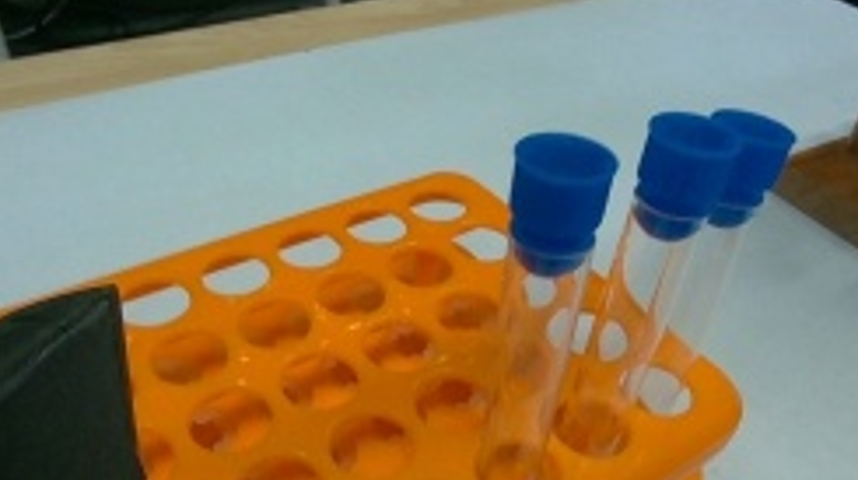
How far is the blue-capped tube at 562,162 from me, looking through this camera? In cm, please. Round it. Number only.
12
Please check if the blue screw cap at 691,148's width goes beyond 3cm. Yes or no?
no
